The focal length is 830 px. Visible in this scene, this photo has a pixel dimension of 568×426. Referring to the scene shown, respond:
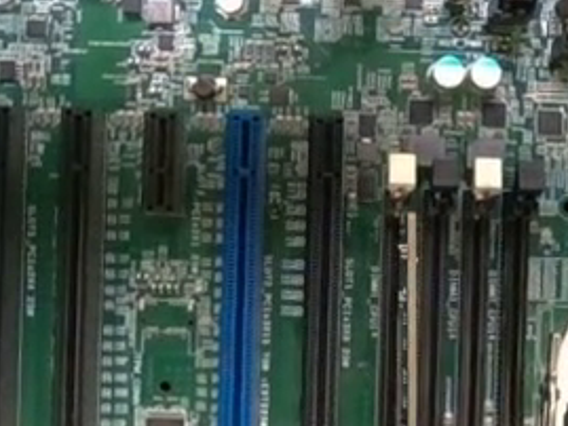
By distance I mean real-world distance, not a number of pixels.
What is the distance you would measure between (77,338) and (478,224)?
4.16 inches

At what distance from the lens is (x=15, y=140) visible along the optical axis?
21.7cm

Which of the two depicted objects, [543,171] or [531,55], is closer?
[543,171]

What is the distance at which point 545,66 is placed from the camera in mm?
211

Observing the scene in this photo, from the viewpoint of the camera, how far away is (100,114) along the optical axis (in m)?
0.216

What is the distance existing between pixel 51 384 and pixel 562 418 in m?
0.131

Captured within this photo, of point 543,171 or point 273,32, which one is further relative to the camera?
point 273,32

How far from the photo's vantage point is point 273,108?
0.707 feet

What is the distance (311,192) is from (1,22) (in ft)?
0.299

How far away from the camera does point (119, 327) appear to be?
21.7cm

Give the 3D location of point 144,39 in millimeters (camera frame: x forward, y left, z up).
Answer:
(217, 35, 45)

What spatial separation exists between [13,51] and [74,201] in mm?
42

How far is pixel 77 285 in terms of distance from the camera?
21.5 centimetres

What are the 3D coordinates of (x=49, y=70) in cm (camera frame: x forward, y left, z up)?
(21.8, 6.0, 3.7)

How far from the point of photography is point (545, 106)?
0.211 metres

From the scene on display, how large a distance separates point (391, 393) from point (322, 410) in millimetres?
18

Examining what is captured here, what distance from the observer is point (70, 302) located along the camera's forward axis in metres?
0.215

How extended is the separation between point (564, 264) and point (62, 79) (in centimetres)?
13.8

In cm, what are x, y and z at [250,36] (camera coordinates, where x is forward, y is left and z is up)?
(21.6, 0.8, 4.5)

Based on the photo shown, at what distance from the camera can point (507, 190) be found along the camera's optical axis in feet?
0.683
